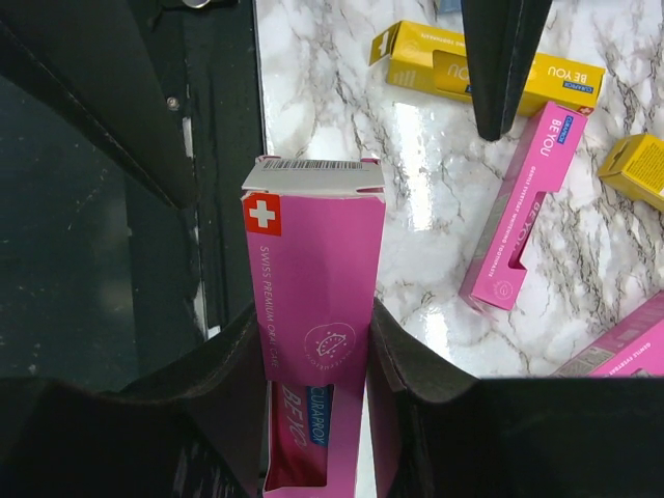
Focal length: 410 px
### Camera distance of the pink toothpaste carton at (x=311, y=259)?
a: 10.2 centimetres b: 15.5 centimetres
a

### Estimate the real-world distance between the pink toothpaste carton at (x=311, y=259) and point (x=442, y=168).
a: 9.1 centimetres b: 26.9 centimetres c: 13.0 centimetres d: 18.7 centimetres
b

### I want to know how far point (x=541, y=100) is from the camera.
a: 75.9 centimetres b: 119.2 centimetres c: 30.7 centimetres d: 48.3 centimetres
c

### Which is more close to camera, point (x=611, y=369) or point (x=605, y=50)?
a: point (x=605, y=50) b: point (x=611, y=369)
b

### What's the camera depth reading for point (x=619, y=154)?
a: 31.7 centimetres b: 19.6 centimetres
a

### Along the viewing direction, how far away is point (x=464, y=107)?
a: 16.8 centimetres b: 24.1 centimetres c: 11.7 centimetres d: 34.4 centimetres
d

### Give me the depth of point (x=36, y=130).
a: 19.1 centimetres b: 36.6 centimetres
b

### Point (x=605, y=50) to point (x=611, y=369), how far?
a: 50.5 centimetres b: 13.5 centimetres c: 26.1 centimetres d: 97.7 centimetres
c

